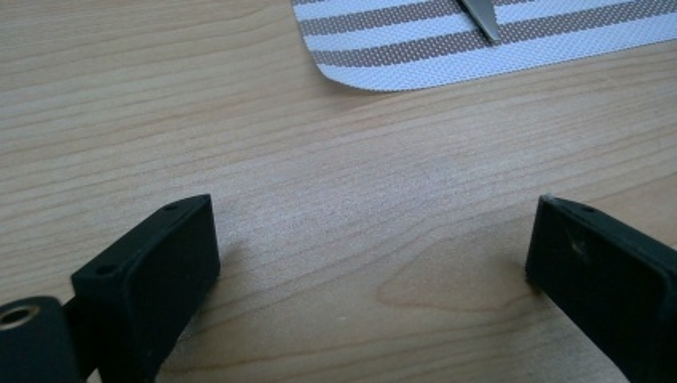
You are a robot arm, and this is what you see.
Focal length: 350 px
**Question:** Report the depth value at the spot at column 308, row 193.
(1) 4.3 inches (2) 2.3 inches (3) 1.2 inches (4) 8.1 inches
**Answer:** 1

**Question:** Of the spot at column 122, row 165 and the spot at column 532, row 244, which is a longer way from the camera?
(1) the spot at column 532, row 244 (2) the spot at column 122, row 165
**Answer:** 2

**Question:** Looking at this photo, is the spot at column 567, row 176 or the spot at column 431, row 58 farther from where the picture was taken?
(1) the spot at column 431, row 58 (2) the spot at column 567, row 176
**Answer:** 1

